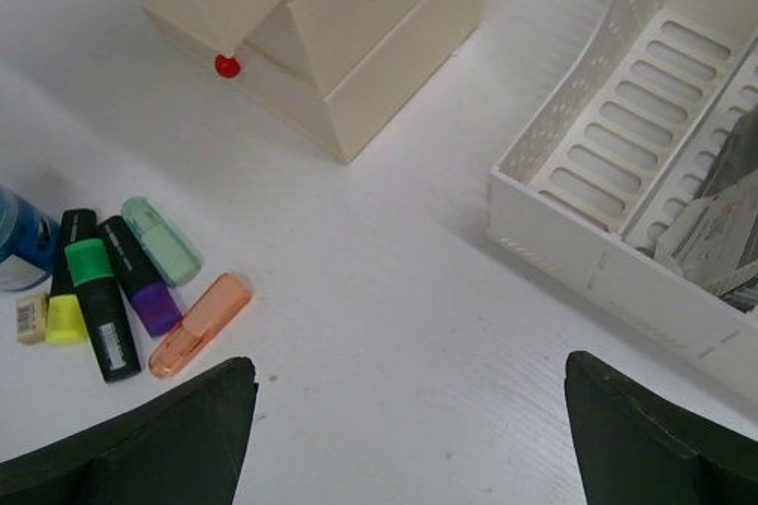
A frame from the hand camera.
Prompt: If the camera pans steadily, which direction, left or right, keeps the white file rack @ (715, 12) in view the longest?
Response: right

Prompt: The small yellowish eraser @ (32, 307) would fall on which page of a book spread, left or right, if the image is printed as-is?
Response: left

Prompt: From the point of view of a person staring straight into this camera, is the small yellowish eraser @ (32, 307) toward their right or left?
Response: right

